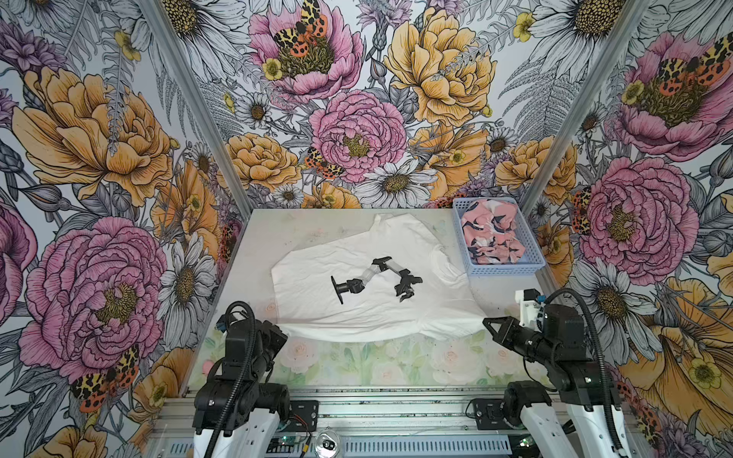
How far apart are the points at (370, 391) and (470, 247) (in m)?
0.591
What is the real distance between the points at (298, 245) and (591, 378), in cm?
94.0
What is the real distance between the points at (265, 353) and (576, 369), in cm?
57.7
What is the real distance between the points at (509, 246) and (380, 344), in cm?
60.6
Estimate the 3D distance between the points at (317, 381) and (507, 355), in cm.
55.7
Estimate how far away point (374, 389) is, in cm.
82.0
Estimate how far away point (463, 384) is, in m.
0.812
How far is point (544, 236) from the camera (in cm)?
114.6
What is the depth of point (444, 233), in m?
1.160
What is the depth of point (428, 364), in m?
0.844
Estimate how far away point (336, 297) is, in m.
0.977
